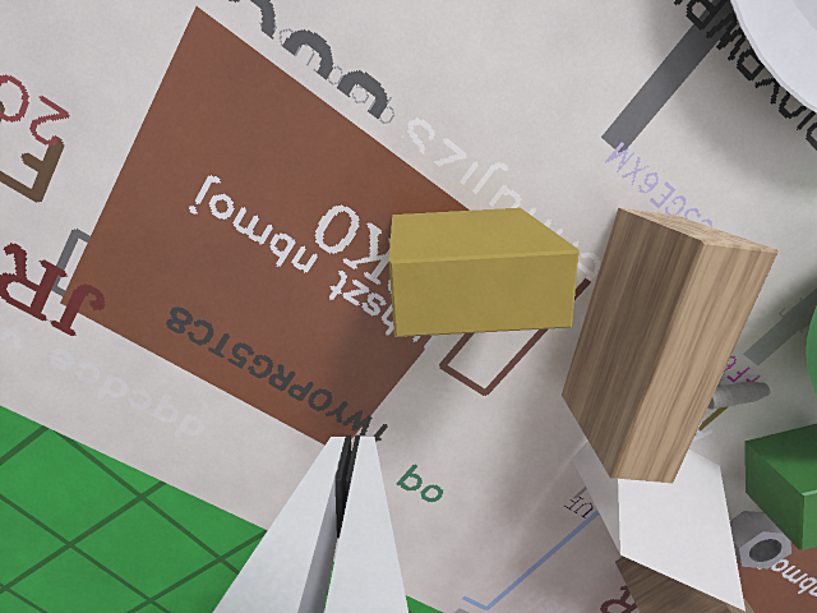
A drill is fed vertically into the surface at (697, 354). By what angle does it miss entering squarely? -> 0°
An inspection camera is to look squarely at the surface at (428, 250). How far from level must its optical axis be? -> 0°
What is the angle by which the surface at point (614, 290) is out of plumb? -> 0°
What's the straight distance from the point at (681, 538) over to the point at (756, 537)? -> 7.3 cm
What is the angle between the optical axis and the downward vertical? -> 22°
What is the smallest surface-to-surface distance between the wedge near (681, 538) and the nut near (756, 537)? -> 3.2 cm
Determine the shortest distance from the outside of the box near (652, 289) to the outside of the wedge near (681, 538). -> 0.7 cm
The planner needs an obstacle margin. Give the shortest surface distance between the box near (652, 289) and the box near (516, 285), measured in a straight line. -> 3.4 cm
